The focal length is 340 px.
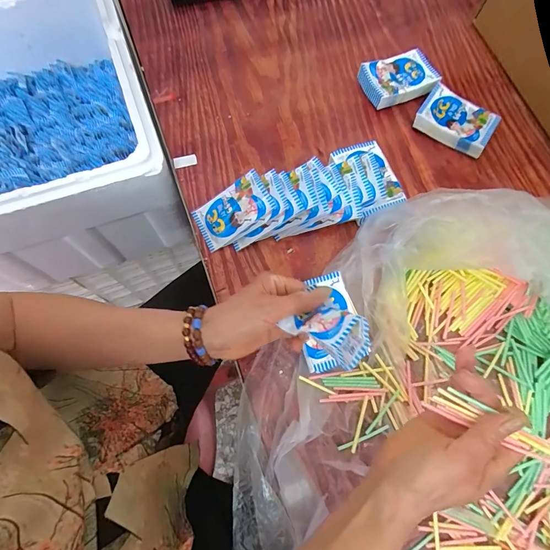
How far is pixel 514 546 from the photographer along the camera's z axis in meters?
0.34

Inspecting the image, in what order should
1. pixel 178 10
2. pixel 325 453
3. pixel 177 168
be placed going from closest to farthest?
1. pixel 325 453
2. pixel 177 168
3. pixel 178 10

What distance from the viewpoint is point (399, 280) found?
1.237ft

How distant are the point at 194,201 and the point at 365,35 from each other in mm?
417

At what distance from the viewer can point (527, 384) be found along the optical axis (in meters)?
0.39

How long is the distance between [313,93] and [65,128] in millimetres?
447

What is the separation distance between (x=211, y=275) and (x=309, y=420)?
0.21 m

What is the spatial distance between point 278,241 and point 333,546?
0.32 metres

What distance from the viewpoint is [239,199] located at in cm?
43.7

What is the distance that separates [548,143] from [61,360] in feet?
2.32

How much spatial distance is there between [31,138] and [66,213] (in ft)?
0.90

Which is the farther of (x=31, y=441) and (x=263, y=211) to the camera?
(x=263, y=211)

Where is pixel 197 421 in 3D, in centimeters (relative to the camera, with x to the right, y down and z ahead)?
(-12.4, 23.3, 53.7)

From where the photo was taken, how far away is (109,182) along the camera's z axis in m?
0.45

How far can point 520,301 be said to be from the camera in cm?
41.1

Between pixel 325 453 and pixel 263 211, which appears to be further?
pixel 263 211

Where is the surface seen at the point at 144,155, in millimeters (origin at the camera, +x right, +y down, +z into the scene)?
(-176, -161, 456)

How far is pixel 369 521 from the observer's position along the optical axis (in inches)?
10.50

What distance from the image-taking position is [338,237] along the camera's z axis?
0.45m

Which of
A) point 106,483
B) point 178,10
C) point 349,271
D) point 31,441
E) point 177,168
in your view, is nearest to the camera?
point 31,441

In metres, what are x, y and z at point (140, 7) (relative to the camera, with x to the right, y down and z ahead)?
(-0.233, -0.463, 0.586)

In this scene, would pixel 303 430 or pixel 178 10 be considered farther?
pixel 178 10

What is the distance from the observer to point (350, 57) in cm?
55.6
